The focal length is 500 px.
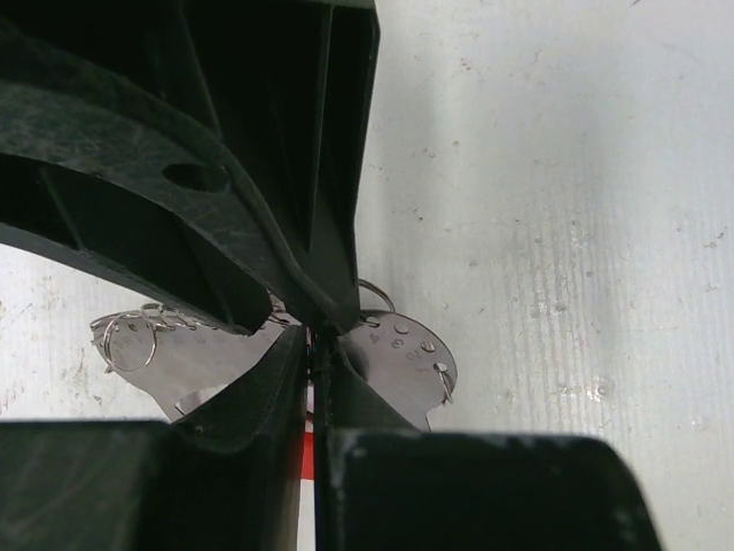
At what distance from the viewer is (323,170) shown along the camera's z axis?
0.118 meters

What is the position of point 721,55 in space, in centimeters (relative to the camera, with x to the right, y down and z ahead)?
(13.7, -8.5, 20.2)

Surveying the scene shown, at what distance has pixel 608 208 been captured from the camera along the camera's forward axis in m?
0.206

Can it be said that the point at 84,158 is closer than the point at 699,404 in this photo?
Yes

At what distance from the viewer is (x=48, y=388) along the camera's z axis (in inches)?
9.32

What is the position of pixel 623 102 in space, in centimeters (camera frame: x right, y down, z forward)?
(10.2, -6.9, 20.6)

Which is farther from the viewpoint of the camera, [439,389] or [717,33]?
[717,33]

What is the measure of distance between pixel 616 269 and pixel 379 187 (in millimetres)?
102

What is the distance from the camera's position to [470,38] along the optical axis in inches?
8.42

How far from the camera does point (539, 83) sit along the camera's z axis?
0.210m

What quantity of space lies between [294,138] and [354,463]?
0.265 feet

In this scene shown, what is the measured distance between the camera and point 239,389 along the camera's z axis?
0.304 feet

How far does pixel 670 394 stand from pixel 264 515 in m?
0.193

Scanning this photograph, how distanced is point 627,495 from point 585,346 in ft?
0.620

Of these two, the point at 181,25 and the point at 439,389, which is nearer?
the point at 181,25

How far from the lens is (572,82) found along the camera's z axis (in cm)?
20.9

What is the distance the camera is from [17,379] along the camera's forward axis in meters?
0.239

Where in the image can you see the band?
[403, 350]
